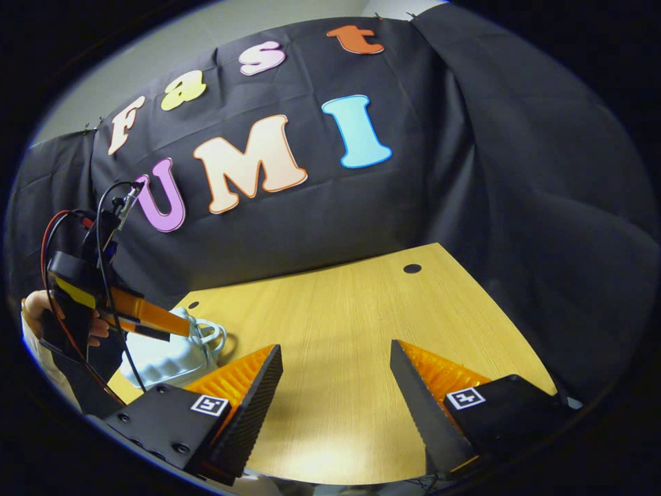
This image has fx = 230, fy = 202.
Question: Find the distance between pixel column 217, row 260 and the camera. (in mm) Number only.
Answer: 835

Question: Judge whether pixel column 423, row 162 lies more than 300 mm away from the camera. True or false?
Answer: True

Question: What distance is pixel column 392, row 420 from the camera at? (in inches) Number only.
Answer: 9.0

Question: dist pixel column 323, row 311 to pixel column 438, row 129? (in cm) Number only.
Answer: 77.7

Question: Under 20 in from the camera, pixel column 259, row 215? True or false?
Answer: False

